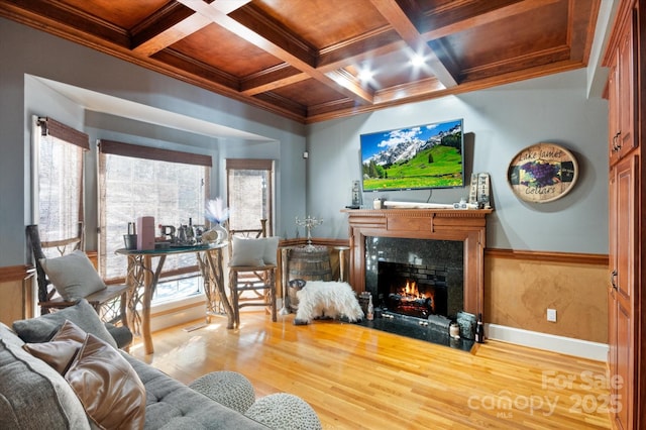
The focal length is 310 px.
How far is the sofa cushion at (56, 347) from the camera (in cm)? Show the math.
Endpoints: (24, 344), (66, 372)
True size ~ 17.1 cm
Size in the image = sqrt((66 - 24)**2 + (372 - 344)**2) = 50 px
Depth = focal length * true size / size in the image = 310 * 17.1 / 50 = 106.0 cm
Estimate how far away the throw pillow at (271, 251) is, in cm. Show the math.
Endpoints: (272, 236), (270, 265)
True size ~ 35.4 cm
Size in the image = sqrt((272 - 270)**2 + (265 - 236)**2) = 29 px
Depth = focal length * true size / size in the image = 310 * 35.4 / 29 = 378.4 cm
